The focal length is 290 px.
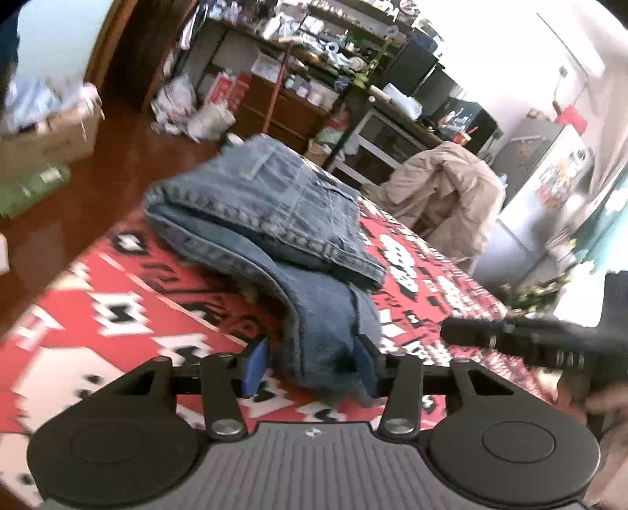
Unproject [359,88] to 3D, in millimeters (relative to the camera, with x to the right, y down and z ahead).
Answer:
(245, -986, 1320)

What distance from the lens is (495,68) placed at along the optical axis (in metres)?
1.343

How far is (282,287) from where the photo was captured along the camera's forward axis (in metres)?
0.172

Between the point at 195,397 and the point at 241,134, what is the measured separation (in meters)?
1.720

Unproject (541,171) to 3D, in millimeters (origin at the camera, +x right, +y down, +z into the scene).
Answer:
(1306, -586, 1224)

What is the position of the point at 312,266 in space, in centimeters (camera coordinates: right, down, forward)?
(-0.1, -0.5, 21.4)

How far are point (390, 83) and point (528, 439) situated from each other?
1603mm

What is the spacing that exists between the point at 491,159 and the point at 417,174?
3.840ft

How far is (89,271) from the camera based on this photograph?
133mm

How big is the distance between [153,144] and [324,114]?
950mm

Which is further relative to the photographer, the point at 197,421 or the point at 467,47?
the point at 467,47

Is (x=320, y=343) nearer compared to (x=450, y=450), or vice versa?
(x=450, y=450)

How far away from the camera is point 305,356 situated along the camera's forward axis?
15.4cm

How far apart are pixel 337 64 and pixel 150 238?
1.605 meters

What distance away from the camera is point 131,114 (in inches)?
52.56

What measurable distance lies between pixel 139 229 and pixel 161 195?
0.097 feet

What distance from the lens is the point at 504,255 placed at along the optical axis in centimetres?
154.9

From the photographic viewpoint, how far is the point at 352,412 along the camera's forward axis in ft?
0.575

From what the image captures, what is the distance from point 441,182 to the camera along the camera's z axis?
1039 millimetres

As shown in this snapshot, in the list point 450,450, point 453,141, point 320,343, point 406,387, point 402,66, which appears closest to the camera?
point 450,450

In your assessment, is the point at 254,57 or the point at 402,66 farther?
the point at 254,57

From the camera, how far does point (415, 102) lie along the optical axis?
125.9 centimetres

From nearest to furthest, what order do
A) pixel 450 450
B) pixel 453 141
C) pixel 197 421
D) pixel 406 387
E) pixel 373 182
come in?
pixel 450 450, pixel 406 387, pixel 197 421, pixel 453 141, pixel 373 182
